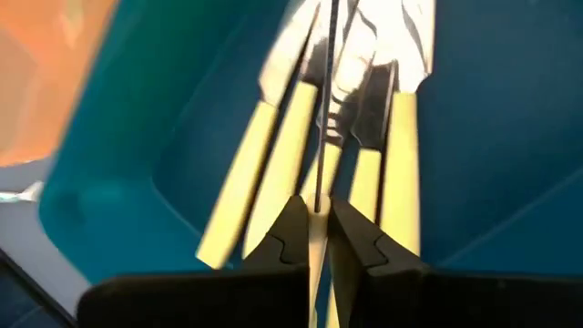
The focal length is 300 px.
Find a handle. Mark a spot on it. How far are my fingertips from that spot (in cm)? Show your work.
Where the fingertips would meet: pixel (319, 215), depth ≈ 10.9 cm
Handle: pixel (284, 164), depth ≈ 15.8 cm
Forward = object depth − fingertip depth = 15.8 − 10.9 = 4.9 cm
Right of the fingertips ≈ -1.4 cm
Down from the fingertips ≈ -1.9 cm
Total distance = √(forward² + right² + down²) = √(4.9² + (-1.4)² + (-1.9)²) = 5.4 cm
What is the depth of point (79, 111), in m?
0.133
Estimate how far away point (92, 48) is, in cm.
20.1
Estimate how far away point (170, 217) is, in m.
0.207
